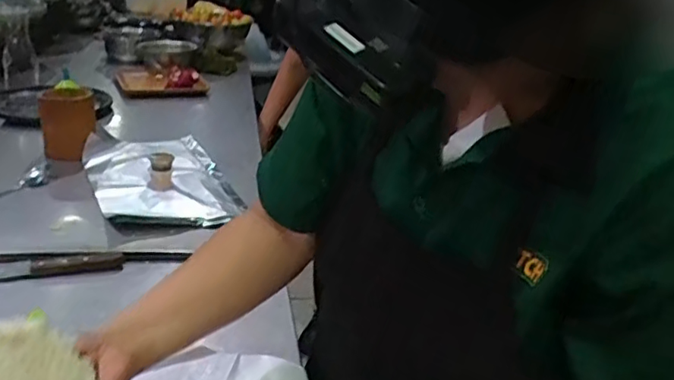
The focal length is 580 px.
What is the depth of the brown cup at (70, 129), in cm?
118.2
